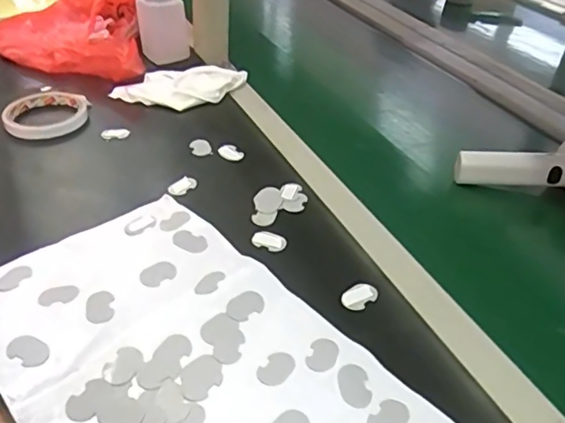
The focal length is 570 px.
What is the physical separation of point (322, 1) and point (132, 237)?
0.805m

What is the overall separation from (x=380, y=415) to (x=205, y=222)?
0.225 meters

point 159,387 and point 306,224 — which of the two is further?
point 306,224

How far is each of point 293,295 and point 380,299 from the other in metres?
0.066

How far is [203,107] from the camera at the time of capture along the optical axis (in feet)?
2.211

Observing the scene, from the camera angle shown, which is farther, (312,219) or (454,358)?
(312,219)

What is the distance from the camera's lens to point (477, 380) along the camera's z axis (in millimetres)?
370

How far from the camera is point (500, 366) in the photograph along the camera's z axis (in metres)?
0.378

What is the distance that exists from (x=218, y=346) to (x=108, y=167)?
280mm

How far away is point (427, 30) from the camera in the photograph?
94.5cm

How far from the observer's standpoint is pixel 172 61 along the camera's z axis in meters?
0.790

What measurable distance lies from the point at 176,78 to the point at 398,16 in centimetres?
49.3

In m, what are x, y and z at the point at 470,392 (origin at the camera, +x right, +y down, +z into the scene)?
(0.119, 0.115, 0.361)

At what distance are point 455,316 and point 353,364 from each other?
0.297 ft

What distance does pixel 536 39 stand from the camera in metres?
1.103

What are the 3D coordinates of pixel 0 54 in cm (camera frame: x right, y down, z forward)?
(-39.1, -21.8, 78.9)

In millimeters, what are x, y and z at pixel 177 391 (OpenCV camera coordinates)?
(-68, 115, 365)

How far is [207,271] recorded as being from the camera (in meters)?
0.448

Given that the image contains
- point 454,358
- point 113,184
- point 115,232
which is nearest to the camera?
point 454,358

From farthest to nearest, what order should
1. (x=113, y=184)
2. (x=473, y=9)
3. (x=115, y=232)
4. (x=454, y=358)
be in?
(x=473, y=9) → (x=113, y=184) → (x=115, y=232) → (x=454, y=358)

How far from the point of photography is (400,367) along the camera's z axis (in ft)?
1.237

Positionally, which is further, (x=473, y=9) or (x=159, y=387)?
(x=473, y=9)

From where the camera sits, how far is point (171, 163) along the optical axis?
0.590m
